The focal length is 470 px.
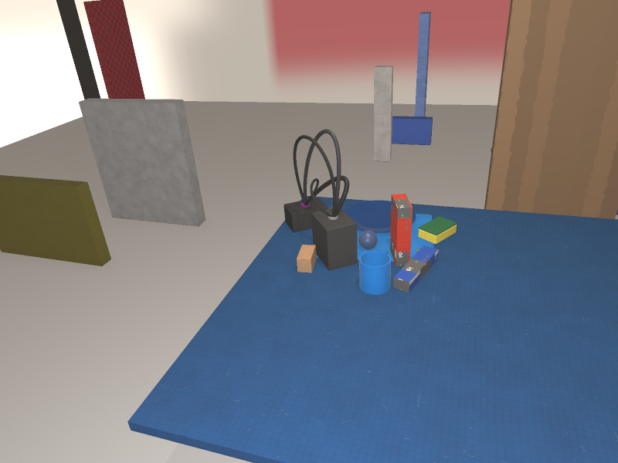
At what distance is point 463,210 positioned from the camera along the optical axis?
1590 mm

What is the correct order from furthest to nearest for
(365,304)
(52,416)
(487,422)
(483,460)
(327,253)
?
(52,416)
(327,253)
(365,304)
(487,422)
(483,460)

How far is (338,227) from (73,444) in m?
1.263

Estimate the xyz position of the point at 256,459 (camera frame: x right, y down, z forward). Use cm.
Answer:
(-9.2, 40.1, 82.7)

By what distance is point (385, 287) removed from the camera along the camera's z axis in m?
1.202

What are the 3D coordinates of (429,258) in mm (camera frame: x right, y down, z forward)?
(327, 72, 1272)

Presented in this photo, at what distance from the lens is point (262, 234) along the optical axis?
2.959m

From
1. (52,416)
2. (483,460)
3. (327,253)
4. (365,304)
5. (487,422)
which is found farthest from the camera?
(52,416)

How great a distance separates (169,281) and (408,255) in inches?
64.76

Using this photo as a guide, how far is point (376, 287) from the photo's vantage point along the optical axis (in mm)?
1193

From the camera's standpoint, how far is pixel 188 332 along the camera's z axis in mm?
2169

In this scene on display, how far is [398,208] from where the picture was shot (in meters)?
1.226

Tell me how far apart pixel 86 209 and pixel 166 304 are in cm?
73.0

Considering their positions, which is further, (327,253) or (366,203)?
(366,203)

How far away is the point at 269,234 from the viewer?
2.953m

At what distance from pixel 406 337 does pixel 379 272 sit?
184mm

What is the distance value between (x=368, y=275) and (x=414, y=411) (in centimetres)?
38.2

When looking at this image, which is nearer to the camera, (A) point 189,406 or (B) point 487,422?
(B) point 487,422

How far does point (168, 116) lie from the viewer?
2786mm

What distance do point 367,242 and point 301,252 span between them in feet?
0.647

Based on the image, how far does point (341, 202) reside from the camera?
4.196 feet

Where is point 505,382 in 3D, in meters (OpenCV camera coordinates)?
(0.387, 0.297, 0.926)

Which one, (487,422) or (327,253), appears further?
(327,253)
